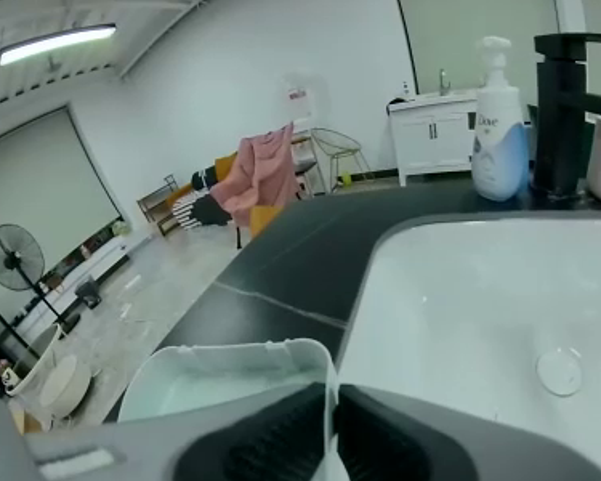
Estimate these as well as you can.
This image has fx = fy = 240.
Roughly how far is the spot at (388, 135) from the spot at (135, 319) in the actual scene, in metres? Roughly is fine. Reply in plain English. Somewhere around 3.0 m.
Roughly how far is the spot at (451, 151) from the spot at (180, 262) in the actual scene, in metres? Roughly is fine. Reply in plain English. Somewhere around 2.9 m.
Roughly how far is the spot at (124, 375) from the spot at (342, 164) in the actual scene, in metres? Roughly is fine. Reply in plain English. Somewhere around 2.9 m.
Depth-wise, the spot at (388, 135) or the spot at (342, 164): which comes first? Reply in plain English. The spot at (388, 135) is closer.
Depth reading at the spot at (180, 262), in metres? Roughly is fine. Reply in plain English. Roughly 2.6 m from the viewpoint.
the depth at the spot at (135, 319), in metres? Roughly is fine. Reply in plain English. I'd say 1.9 m.
